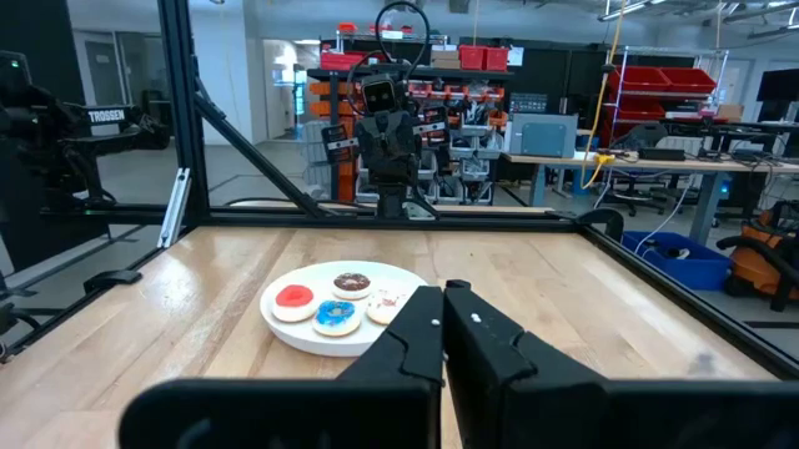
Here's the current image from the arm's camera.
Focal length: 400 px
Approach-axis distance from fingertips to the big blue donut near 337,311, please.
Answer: 27.9 centimeters.
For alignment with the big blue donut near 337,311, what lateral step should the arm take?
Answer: 8.1 centimeters to the left.
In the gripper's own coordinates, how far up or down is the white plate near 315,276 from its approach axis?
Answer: 18.5 centimeters down.
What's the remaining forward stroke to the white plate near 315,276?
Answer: 36.5 centimeters.
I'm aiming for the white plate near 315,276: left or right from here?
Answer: Left.
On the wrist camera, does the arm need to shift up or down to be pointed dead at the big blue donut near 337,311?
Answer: Down.
